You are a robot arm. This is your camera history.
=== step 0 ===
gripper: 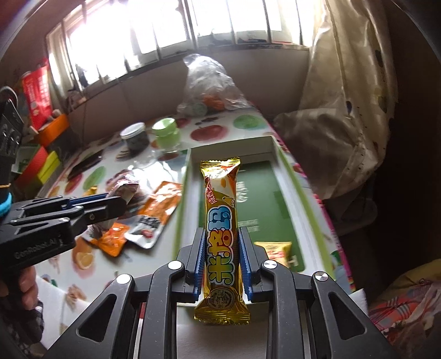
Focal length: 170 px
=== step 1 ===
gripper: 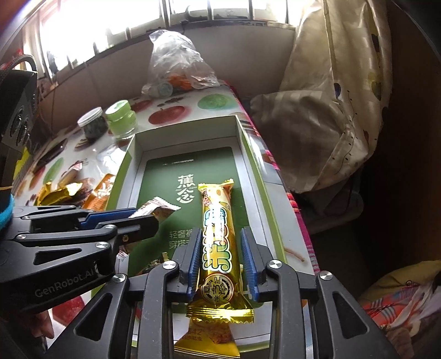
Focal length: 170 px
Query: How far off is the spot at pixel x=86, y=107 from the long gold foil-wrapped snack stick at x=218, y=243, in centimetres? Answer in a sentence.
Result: The 3D distance between the long gold foil-wrapped snack stick at x=218, y=243 and the spot at pixel x=86, y=107 comes to 71.7 cm.
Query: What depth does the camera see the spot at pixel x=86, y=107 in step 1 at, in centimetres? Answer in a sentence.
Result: The z-distance from the camera to the spot at pixel x=86, y=107 in step 1 is 45.6 cm.
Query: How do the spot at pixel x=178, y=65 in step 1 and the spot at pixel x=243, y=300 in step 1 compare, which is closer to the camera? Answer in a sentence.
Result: Comparing the spot at pixel x=178, y=65 in step 1 and the spot at pixel x=243, y=300 in step 1, the smaller distance from the camera belongs to the spot at pixel x=243, y=300 in step 1.
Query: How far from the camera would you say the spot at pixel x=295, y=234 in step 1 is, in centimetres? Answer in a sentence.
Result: Seen from the camera, the spot at pixel x=295, y=234 in step 1 lies at a depth of 14.1 cm.
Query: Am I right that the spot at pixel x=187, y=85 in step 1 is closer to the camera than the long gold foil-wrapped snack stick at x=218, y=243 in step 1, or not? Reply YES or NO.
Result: NO
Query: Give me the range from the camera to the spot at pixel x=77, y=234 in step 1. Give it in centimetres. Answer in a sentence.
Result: The distance between the lens and the spot at pixel x=77, y=234 in step 1 is 6.5 cm.
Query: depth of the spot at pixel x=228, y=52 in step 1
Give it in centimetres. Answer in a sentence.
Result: Along the camera's viewing axis, the spot at pixel x=228, y=52 in step 1 is 43.0 cm out.
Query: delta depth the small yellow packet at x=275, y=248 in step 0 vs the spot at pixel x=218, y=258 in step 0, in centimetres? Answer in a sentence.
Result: Subtracting the depth of the spot at pixel x=218, y=258 in step 0 from that of the small yellow packet at x=275, y=248 in step 0 gives 5.4 cm.
